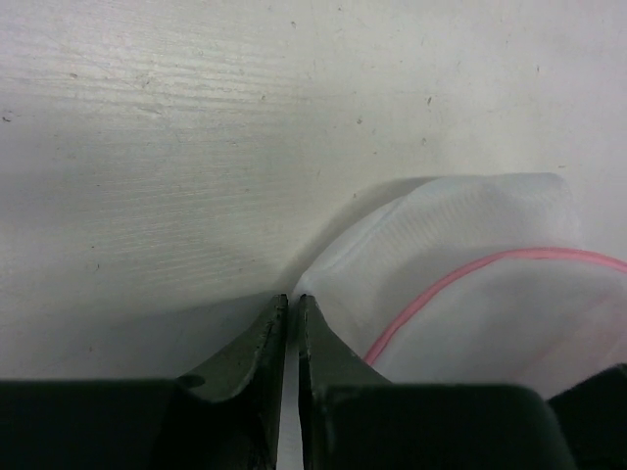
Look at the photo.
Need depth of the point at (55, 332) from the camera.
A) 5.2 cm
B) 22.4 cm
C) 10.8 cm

C) 10.8 cm

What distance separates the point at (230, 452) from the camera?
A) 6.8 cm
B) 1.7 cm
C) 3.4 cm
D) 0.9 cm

A) 6.8 cm

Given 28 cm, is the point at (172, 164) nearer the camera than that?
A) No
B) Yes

B) Yes

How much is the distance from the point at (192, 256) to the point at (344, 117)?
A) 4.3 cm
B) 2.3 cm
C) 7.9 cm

C) 7.9 cm

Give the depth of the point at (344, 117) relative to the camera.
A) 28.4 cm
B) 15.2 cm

B) 15.2 cm

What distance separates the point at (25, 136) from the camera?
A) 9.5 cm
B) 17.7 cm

A) 9.5 cm

